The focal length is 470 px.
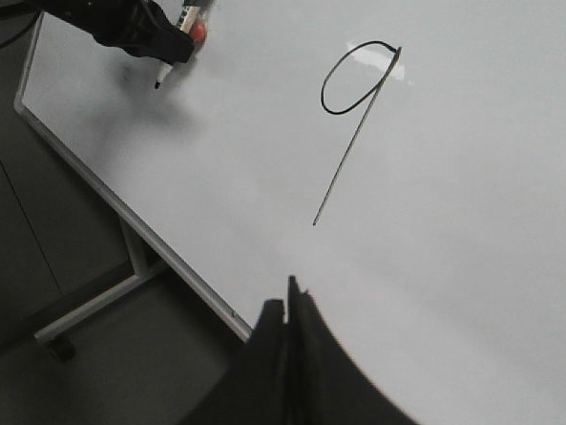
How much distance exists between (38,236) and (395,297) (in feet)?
3.08

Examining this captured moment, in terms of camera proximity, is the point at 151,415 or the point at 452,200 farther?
the point at 151,415

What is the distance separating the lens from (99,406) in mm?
1178

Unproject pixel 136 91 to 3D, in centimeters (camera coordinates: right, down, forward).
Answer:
(-18.8, -15.5, 60.1)

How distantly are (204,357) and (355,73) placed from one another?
1.04m

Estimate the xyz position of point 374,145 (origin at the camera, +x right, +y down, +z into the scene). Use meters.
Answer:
(0.079, -0.058, 0.406)

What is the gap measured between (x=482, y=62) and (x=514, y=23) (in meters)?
0.03

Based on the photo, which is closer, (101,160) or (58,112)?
(101,160)

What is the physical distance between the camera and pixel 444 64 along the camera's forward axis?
1.208 ft

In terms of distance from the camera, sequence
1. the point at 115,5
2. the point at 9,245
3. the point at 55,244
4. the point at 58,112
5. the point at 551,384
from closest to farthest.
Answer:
the point at 551,384 < the point at 115,5 < the point at 58,112 < the point at 9,245 < the point at 55,244

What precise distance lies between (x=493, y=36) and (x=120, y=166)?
472mm

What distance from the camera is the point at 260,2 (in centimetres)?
47.4

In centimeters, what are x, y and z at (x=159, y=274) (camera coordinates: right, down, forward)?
(-37.1, 18.7, 142.2)

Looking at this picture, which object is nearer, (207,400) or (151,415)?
(207,400)

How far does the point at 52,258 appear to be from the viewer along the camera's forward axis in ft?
3.75

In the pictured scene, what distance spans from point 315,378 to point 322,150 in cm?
37.1

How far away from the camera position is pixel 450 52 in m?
0.36

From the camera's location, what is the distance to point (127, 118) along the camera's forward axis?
0.62 m

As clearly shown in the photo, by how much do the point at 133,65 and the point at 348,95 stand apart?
0.32 meters

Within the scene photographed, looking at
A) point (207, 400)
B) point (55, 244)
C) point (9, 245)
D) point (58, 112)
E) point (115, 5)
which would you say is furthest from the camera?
point (55, 244)

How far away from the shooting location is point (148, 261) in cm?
134.1

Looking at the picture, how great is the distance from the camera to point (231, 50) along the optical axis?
19.67 inches

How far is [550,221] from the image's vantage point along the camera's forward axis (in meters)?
0.33
